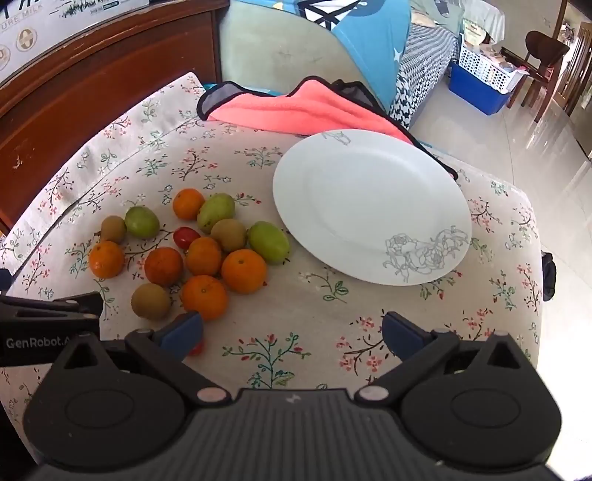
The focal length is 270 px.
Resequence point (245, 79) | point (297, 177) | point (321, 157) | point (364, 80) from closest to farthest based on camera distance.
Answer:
1. point (297, 177)
2. point (321, 157)
3. point (364, 80)
4. point (245, 79)

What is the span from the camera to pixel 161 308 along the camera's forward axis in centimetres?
17.8

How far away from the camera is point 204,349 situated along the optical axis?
0.179m

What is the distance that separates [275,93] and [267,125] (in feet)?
0.452

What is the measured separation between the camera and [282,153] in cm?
30.4

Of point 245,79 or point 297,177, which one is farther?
point 245,79

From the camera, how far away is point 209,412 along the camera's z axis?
4.9cm

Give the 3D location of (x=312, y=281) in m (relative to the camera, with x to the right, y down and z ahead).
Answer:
(0.016, 0.024, 0.210)

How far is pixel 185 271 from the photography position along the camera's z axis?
210mm

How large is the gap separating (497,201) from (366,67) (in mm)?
254

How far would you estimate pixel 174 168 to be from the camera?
10.99 inches

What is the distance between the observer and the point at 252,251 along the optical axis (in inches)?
7.89

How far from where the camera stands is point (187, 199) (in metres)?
0.226

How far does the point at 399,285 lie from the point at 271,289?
0.098 metres

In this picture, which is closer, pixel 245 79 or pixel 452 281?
pixel 452 281

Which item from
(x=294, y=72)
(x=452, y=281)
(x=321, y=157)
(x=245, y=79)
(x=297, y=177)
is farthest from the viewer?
(x=245, y=79)

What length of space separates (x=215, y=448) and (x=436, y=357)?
0.064 meters

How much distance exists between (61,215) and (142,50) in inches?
9.72

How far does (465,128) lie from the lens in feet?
3.385

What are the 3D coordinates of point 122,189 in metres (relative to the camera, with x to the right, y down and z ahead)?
(-0.189, -0.067, 0.262)

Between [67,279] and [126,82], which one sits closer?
[67,279]

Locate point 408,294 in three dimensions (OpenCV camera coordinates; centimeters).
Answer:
(9.5, 3.7, 21.0)

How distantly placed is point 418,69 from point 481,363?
74.4 centimetres
